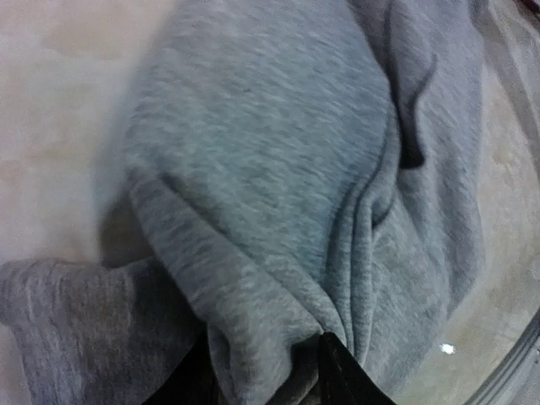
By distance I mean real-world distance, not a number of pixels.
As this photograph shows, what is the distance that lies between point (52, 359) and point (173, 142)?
0.09 metres

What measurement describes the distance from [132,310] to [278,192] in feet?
0.21

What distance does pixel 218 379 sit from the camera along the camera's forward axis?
0.256 ft

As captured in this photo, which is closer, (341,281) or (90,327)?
(90,327)

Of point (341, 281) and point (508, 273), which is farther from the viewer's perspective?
point (508, 273)

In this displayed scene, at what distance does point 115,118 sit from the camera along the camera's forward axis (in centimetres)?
8.3

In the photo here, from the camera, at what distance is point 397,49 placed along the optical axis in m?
0.12

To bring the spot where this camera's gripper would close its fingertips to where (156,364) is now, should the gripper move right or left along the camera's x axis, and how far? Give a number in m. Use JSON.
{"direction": "left", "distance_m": 0.039}

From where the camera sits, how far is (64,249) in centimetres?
7.7

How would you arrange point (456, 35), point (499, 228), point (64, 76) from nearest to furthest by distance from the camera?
1. point (64, 76)
2. point (456, 35)
3. point (499, 228)

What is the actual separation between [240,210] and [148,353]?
0.196ft

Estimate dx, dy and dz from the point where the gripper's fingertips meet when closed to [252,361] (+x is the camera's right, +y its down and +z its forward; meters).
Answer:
(-0.005, -0.003, -0.015)

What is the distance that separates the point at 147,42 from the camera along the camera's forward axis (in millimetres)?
86

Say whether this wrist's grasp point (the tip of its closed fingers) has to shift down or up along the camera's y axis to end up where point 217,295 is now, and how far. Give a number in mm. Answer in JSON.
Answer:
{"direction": "up", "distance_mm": 24}

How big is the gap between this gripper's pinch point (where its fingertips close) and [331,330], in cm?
2.4

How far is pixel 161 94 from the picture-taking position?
0.09m

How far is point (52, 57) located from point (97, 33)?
0.061ft

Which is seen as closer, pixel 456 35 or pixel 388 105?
pixel 388 105

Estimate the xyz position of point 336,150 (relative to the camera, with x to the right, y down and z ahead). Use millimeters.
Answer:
(27, -19, 112)

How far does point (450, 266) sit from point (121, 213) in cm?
16.2

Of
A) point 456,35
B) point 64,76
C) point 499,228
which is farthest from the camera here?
point 499,228

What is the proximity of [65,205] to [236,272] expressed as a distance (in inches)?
2.37

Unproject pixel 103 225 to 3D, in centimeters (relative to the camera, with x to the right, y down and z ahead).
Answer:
(-5.3, 0.9, 8.2)

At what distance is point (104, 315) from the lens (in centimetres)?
7.9

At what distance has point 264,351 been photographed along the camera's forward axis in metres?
0.08

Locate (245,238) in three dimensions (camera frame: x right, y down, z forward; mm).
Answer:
(-8, 13, 95)

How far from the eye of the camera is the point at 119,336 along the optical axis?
80 mm
